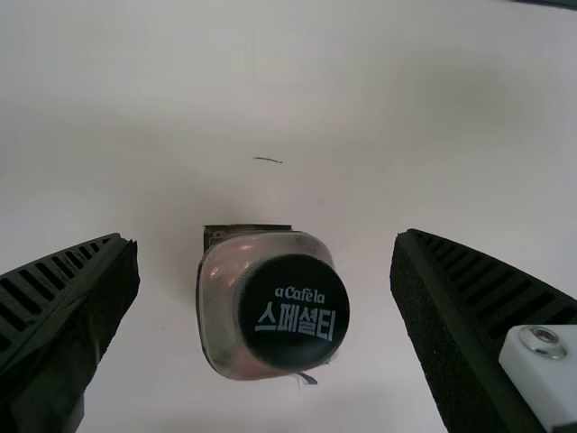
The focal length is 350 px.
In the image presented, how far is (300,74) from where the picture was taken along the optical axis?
31.8cm

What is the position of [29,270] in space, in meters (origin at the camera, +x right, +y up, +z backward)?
(-0.066, -0.015, -0.089)

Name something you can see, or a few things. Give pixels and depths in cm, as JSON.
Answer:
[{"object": "coffee bottle", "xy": [273, 304], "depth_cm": 11.5}]

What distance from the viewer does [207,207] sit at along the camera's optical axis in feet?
0.913

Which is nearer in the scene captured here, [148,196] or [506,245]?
[148,196]

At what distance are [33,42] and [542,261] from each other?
0.484 metres

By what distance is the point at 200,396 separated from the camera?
253mm

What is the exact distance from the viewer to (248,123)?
0.299 meters

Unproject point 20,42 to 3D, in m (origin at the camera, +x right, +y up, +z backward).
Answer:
(-0.208, 0.130, -0.270)

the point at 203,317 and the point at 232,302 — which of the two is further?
the point at 203,317

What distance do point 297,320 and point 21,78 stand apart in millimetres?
290

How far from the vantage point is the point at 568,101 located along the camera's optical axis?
38.2 centimetres

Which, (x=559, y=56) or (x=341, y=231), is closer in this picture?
(x=341, y=231)

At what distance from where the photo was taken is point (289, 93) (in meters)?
0.312

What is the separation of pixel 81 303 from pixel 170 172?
0.677 feet

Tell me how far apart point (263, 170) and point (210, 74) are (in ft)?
0.310

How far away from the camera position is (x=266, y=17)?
32.1cm

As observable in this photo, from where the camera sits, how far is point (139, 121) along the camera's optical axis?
0.279 metres
